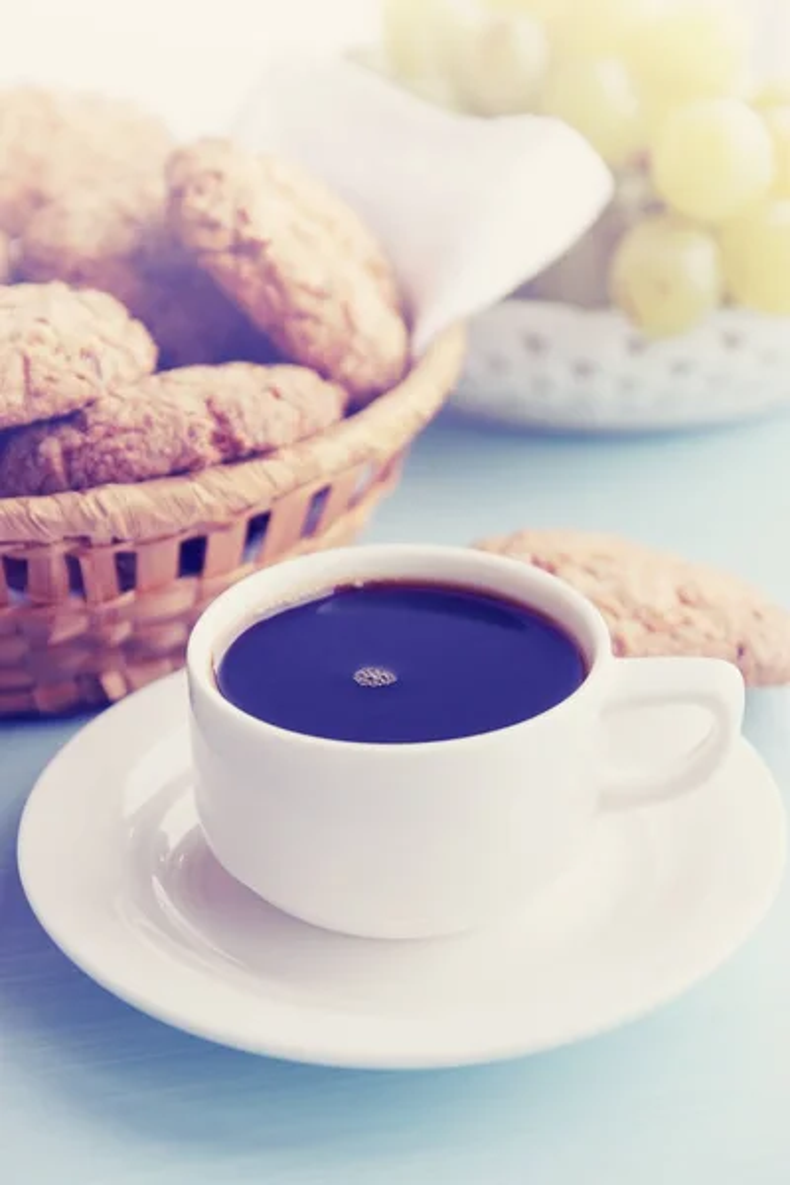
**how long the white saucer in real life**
About 13.8 centimeters

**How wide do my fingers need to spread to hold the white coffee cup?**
About 7.3 centimeters

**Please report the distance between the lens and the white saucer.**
About 41.9 centimeters

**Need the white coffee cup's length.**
About 10.4 centimeters

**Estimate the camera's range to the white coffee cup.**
About 41.1 centimeters

